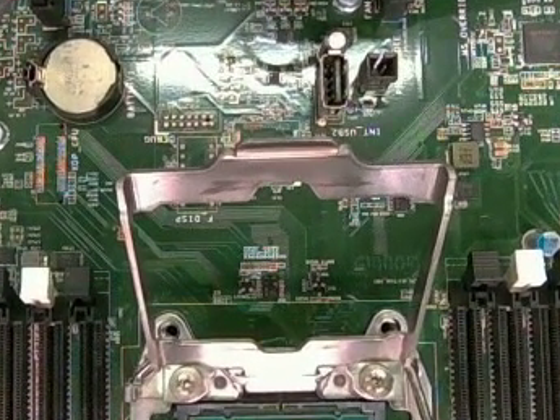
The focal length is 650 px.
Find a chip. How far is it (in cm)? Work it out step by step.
Position in the image: (546, 46)
Edge pixels: (544, 21), (544, 64)
Apparent span = 64 - 21 = 43 px
True span: about 1.1 cm
Depth = focal length * true span / apparent span = 650 * 1.1 / 43 = 16.6 cm
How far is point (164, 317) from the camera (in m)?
0.164
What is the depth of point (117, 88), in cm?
16.7
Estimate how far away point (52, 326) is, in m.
0.160
